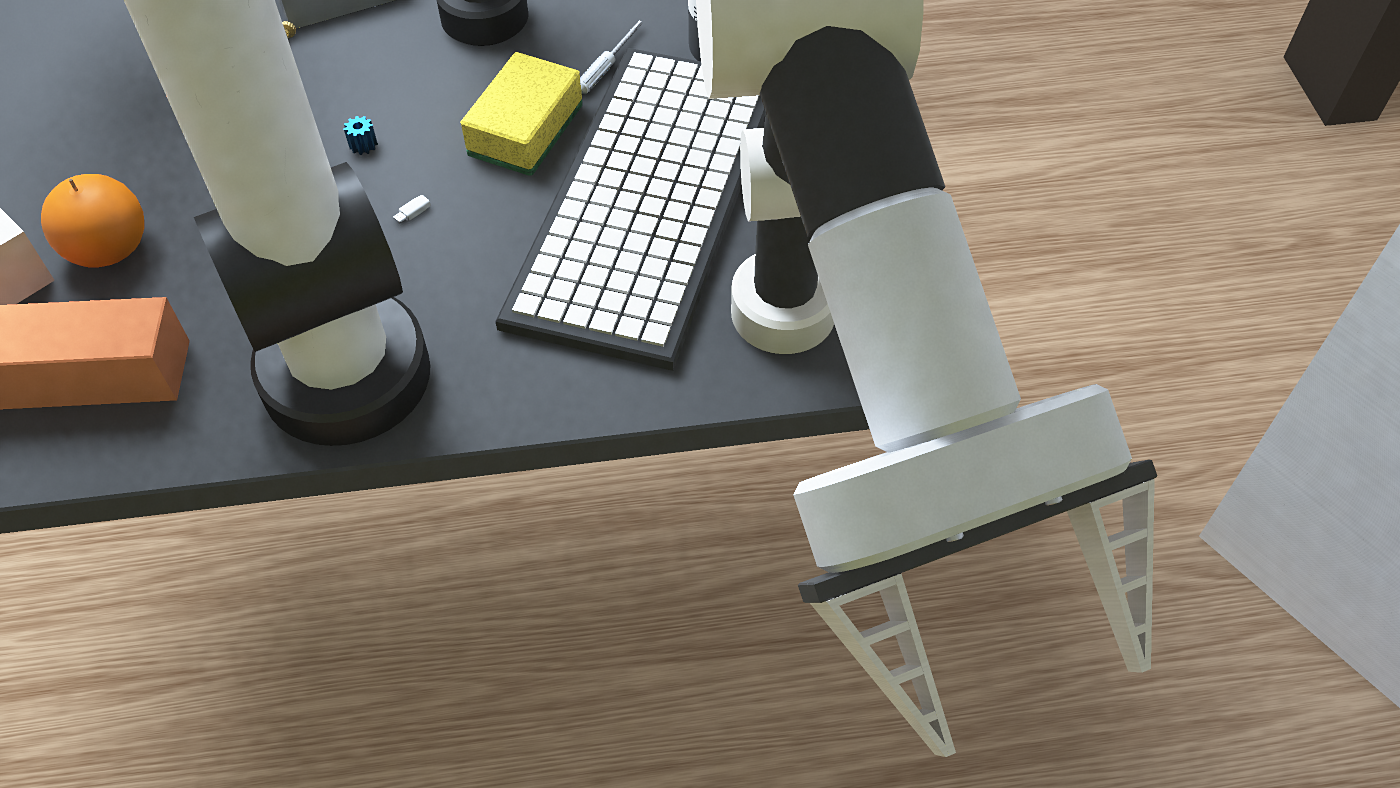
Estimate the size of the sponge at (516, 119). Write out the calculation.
Physical size ≈ 9.7 cm
Edge pixels: (487, 161), (556, 64)
Size in the image = √((556 - 487)² + (161 - 64)²) = 119 px
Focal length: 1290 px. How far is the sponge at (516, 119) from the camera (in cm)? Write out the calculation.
Distance from the camera = focal length · physical size / size in the image = 1290 · 9.7 / 119 = 105.2 cm
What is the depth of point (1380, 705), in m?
1.50
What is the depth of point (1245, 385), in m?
1.77
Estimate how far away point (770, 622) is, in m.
1.57
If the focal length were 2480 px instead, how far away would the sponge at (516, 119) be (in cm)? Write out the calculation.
Distance from the camera = focal length · physical size / size in the image = 2480 · 9.7 / 119 = 202.2 cm
